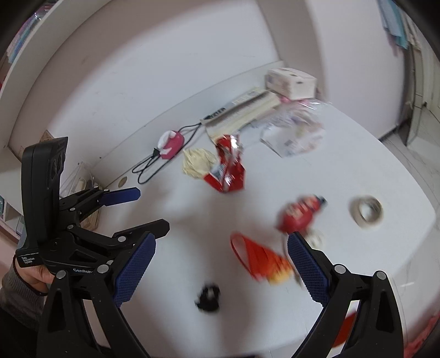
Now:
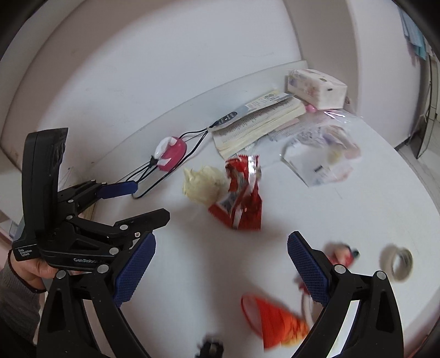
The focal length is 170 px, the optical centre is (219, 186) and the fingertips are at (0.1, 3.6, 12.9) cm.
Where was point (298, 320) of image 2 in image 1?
[280, 256]
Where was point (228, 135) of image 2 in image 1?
[218, 126]
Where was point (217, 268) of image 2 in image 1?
[211, 223]
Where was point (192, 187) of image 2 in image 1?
[190, 163]
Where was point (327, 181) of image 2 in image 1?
[296, 151]
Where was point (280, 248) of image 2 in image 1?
[260, 203]
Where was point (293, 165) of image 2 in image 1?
[269, 143]
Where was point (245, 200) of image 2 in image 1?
[231, 169]
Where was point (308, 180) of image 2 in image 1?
[281, 153]
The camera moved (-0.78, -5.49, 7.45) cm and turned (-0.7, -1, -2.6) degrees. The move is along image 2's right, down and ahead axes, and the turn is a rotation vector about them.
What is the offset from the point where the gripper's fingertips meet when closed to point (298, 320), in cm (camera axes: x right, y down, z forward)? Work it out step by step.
Same point in image 1: (280, 256)
Lens distortion: too large to triangulate
Estimated depth ≈ 13.1 cm
Right of the camera ≈ 9.0 cm
Down from the camera ≈ 15.2 cm
Offset = (right, down, depth) − fingertips = (9.0, 15.2, 13.1) − (0.1, 3.6, 12.9) = (8.9, 11.6, 0.2) cm
Is that point where the fingertips would close? no
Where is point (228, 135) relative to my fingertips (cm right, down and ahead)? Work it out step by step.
Same point in image 1: (218, 126)
Lens distortion: too large to triangulate
Estimated depth ≈ 33.9 cm
Right of the camera ≈ 2.0 cm
Down from the camera ≈ -10.4 cm
Offset = (right, down, depth) − fingertips = (2.0, -10.4, 33.9) − (0.1, 3.6, 12.9) = (1.9, -14.0, 21.0) cm
Is that point where the fingertips would close? no
